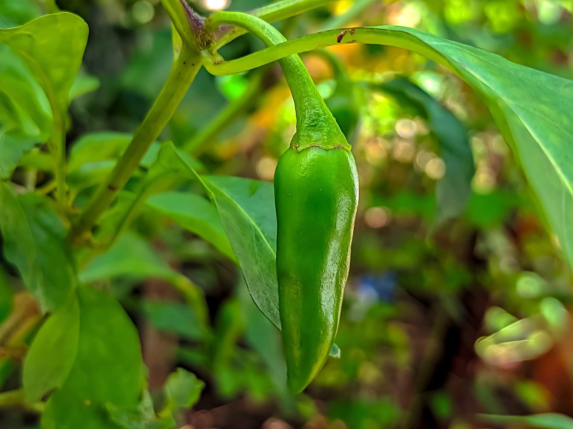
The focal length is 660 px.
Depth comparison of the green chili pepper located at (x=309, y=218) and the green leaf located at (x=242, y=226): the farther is the green leaf.
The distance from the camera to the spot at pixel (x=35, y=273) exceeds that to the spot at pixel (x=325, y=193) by 33 mm.
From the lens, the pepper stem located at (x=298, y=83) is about 107 mm away.
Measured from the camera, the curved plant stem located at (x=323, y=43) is 106 mm away.
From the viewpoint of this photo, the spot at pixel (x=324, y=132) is 105 mm away.
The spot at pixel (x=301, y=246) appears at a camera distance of 106 mm.
